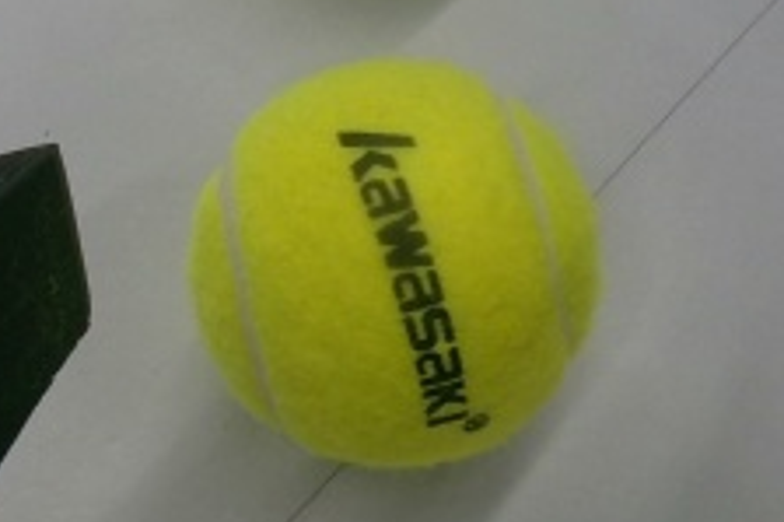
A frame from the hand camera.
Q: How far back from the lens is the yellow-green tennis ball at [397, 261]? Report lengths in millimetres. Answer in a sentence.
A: Relative to the camera, the yellow-green tennis ball at [397, 261] sits at a depth of 97 mm.
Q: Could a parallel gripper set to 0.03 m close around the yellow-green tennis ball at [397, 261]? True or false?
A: false
